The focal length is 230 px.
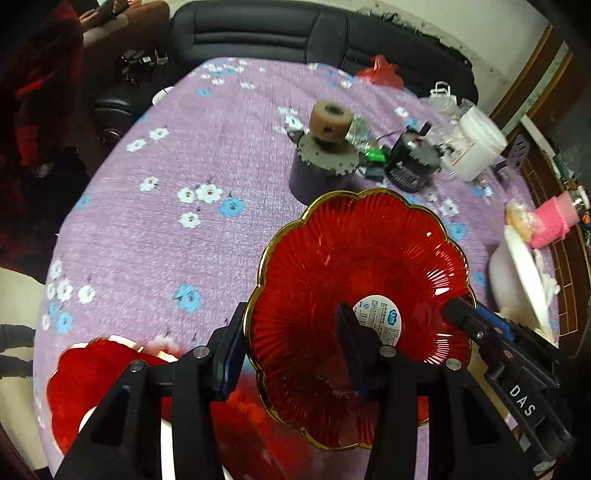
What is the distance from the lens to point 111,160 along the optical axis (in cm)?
20.1

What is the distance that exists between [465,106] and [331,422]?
125.0 cm

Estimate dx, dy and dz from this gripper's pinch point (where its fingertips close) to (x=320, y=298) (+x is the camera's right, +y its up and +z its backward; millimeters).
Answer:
(15, 5, -2)

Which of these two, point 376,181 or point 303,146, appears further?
point 376,181

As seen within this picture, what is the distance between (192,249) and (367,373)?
6.63 inches

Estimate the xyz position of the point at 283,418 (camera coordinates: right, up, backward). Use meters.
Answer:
(-0.005, -0.086, -0.091)

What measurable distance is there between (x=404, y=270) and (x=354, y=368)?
0.10 m

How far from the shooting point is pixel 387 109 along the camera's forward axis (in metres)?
0.32

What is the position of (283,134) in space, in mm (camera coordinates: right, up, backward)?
(-14, 143, -258)

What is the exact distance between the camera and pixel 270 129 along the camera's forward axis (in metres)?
0.26

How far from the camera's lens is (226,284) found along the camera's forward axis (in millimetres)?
179

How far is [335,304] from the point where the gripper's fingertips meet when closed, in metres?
0.03

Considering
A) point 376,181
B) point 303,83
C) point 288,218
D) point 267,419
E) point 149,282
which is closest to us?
point 267,419

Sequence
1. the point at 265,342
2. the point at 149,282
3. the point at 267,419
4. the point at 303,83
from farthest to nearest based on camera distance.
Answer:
the point at 303,83 → the point at 149,282 → the point at 267,419 → the point at 265,342

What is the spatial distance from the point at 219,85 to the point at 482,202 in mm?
484

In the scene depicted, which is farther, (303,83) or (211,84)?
(303,83)

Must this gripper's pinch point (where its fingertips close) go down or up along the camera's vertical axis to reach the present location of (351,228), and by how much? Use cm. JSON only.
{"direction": "up", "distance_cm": 4.7}

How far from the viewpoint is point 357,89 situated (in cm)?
32.9

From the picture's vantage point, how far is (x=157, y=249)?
0.18 meters

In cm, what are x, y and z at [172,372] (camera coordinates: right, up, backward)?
(-4.9, -4.9, -7.1)

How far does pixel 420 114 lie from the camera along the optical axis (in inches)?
13.16

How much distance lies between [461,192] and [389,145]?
0.14 meters

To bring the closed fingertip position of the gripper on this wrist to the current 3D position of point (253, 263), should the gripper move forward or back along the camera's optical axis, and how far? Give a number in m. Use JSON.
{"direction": "forward", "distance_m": 0.059}

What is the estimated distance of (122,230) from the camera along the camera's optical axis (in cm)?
17.4

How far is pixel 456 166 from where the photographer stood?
0.28 metres

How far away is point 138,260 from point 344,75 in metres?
0.46
